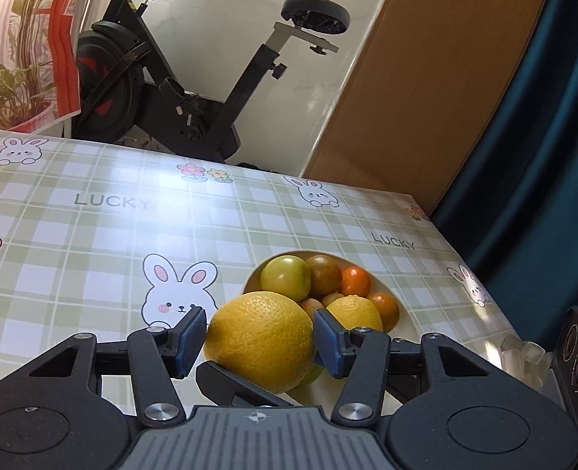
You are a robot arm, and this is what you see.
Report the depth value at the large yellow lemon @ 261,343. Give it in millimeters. approximately 130 mm
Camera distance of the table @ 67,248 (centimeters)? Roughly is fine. approximately 25 cm
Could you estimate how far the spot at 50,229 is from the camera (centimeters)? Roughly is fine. approximately 26 cm
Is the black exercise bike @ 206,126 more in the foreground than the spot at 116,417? no
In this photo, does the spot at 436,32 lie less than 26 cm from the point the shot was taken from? no
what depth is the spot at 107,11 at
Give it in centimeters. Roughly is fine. approximately 80 cm
